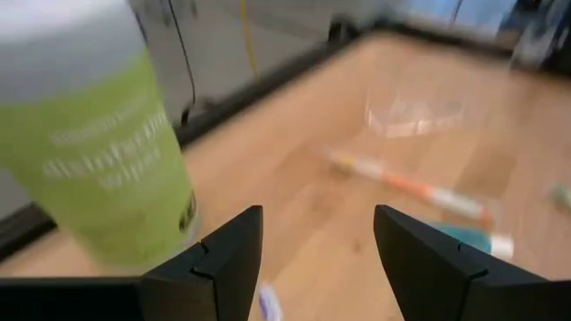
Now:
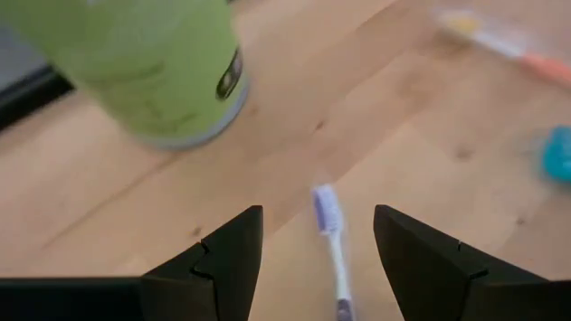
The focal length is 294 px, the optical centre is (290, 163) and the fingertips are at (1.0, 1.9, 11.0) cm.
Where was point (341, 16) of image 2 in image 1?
[263, 160]
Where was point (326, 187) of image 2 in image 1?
[266, 286]
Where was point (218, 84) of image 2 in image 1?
[181, 219]
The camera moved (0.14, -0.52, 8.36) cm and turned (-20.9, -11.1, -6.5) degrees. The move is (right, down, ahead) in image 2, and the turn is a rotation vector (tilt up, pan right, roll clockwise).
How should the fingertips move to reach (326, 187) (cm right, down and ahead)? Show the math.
Match in image 1: (266, 286)
Lens distortion: small, but the parallax is too slight for a reliable depth
Depth by eye ≈ 18.5 cm
Right of the camera = (x − centre x) × depth / focal length = (326 − 290) × 18.5 / 294 = 2.3 cm
Down from the camera = (y − centre y) × depth / focal length = (187 − 163) × 18.5 / 294 = 1.5 cm
From the fingertips = (right, down, depth) − fingertips = (2.3, 1.5, 18.5) − (1.0, 1.9, 11.0) = (1.3, -0.4, 7.5) cm
If I closed now, would that point be between the fingertips? no
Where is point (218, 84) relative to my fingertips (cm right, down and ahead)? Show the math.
Match in image 1: (181, 219)
Lens distortion: small
Corrected for the turn = (181, 219) rotated by (20.9, 11.1, 6.5) degrees = (243, 101)
Parallax in x = 243 − 218 = 25 px
Pixels from centre = 243 − 290 = -47 px
Depth = (focal length × move right − pixels from centre × move ahead) / parallax = (294 × 0.14 − (-47) × 8.36) / 25 = (41.16 − (-392.92)) / 25 = 434.08 / 25 = 17.4 cm
Right of the camera = (x − centre x) × depth / focal length = (218 − 290) × 17.4 / 294 = -4.3 cm
Down from the camera = (y − centre y) × depth / focal length = (84 − 163) × 17.4 / 294 = -4.7 cm
From the fingertips = (right, down, depth) − fingertips = (-4.3, -4.7, 17.4) − (1.0, 1.9, 11.0) = (-5.3, -6.6, 6.4) cm
If I closed now, would that point be between the fingertips? no
